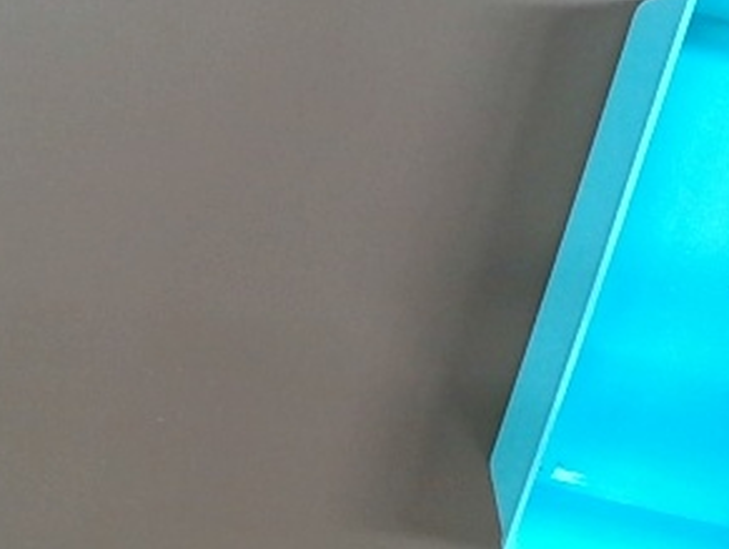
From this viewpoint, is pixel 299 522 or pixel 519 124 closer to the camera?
pixel 519 124

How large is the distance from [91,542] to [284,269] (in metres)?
0.221

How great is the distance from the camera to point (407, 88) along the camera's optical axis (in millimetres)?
554

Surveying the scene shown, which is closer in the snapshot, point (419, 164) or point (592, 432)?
point (419, 164)

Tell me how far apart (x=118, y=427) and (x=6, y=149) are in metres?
0.183

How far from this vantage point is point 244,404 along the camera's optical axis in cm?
59.6

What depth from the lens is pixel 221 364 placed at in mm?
589

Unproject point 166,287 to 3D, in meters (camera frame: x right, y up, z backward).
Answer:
(-0.119, -0.008, -0.574)

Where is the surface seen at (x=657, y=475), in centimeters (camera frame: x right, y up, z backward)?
(18.3, -12.6, -62.5)

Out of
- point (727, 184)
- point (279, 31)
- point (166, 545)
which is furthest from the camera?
point (166, 545)

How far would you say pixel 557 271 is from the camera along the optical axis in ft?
1.844

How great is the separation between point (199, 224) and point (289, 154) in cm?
6.7

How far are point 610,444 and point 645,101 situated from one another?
244 millimetres

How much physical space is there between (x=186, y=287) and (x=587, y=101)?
256 mm

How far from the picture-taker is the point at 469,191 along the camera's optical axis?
22.50 inches

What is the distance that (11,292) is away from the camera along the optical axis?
22.37 inches

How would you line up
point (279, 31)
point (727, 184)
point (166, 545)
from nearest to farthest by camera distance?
point (279, 31) → point (727, 184) → point (166, 545)

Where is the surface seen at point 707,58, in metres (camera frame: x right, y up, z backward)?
(0.192, 0.121, -0.560)

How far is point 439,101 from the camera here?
0.557 m

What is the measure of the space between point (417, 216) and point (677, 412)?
8.09 inches

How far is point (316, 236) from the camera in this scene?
1.878 feet

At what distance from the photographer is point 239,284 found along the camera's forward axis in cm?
57.7

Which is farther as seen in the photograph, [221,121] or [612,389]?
[612,389]
